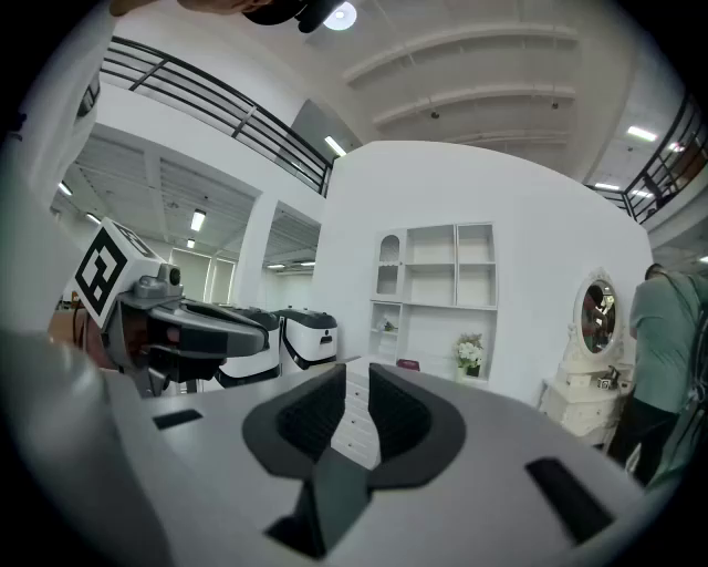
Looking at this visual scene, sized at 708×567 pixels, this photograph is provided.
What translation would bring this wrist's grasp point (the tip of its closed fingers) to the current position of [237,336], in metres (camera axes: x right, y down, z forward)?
(-0.097, -0.008, 0.015)

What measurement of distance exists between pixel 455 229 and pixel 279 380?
56.67 inches

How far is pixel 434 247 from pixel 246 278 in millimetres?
1956

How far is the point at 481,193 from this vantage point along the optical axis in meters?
1.258

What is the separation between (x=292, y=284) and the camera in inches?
223.50

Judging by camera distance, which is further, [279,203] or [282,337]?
[279,203]

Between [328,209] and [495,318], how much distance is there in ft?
8.188

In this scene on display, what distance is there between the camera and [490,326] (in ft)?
3.620

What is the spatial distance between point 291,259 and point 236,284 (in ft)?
13.006

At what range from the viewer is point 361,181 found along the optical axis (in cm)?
215.1

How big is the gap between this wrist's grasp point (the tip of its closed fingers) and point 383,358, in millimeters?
1453

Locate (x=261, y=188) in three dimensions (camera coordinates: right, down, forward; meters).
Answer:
(-1.150, -1.125, 1.674)

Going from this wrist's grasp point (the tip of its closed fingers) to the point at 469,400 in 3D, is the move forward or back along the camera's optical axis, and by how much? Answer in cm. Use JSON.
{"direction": "back", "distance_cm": 5.0}

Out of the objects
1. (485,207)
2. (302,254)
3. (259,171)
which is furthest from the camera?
(302,254)

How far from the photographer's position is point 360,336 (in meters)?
1.779

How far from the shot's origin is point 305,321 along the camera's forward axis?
1.446 m

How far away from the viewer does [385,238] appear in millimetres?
1495

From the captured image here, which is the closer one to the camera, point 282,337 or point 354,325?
point 282,337

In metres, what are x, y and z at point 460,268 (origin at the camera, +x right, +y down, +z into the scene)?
(0.827, -0.119, 1.224)

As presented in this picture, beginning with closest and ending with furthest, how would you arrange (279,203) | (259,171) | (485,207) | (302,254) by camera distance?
(485,207) < (259,171) < (279,203) < (302,254)

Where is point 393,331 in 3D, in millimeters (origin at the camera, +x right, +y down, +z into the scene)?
(294, 406, 1353)

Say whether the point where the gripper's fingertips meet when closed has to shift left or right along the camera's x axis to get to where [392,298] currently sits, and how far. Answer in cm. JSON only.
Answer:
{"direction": "right", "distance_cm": 28.8}

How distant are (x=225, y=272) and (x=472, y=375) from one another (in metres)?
7.220

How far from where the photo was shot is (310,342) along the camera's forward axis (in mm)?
1404

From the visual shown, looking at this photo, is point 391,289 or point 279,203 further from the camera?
point 279,203

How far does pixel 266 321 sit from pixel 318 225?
74.75 inches

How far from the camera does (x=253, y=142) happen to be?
5.566 ft
